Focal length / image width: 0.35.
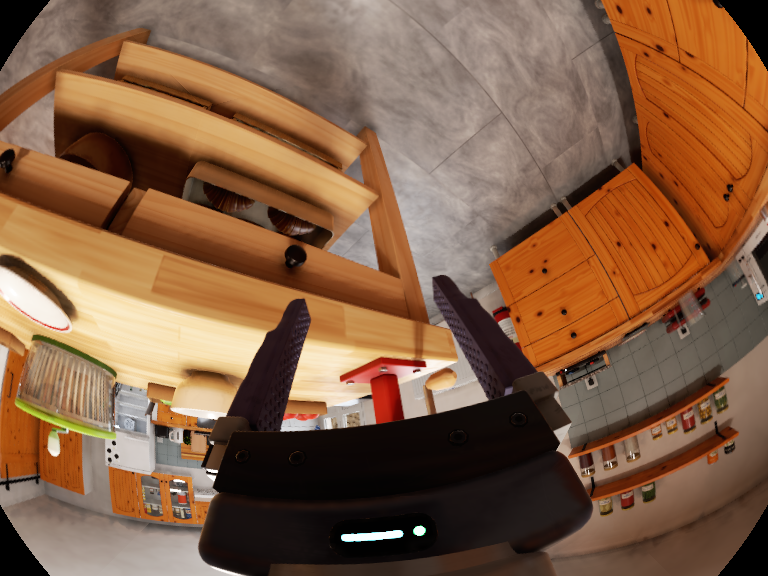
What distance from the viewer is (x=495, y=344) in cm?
9.3

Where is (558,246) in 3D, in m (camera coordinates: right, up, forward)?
(0.957, 0.228, 1.229)

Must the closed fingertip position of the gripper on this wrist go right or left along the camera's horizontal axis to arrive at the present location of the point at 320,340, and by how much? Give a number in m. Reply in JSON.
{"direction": "left", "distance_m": 0.065}

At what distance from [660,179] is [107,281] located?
1.95 meters

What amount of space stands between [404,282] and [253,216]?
1.482 feet

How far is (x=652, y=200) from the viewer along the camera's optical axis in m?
0.81

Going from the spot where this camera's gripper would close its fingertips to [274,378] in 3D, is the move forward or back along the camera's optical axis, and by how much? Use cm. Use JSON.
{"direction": "back", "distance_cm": 7.2}

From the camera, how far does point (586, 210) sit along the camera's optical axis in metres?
1.12

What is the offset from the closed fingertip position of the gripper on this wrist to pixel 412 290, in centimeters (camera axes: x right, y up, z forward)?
(6.6, 0.2, 36.3)

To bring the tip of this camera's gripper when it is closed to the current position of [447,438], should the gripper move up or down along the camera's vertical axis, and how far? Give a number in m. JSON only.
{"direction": "down", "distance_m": 0.026}

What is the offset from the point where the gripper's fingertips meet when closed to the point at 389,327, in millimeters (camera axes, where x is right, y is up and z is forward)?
(17, -51, 223)

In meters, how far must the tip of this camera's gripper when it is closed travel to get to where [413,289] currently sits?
0.37

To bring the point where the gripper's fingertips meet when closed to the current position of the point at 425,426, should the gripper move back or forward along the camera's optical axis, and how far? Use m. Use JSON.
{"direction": "back", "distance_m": 0.112}

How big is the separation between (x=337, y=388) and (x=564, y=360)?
44.16 inches

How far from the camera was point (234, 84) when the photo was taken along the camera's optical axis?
538 millimetres

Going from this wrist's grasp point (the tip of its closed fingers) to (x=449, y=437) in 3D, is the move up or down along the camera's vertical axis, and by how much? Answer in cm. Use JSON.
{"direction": "down", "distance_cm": 2.6}

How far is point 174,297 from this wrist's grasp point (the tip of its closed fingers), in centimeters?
19.6

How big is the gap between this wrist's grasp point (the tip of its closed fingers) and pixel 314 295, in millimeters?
177

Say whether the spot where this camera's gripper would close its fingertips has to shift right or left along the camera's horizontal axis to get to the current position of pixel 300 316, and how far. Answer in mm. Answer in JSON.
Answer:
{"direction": "left", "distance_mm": 39}

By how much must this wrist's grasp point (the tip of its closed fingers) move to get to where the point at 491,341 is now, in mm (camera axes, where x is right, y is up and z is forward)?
(50, -14, -72)
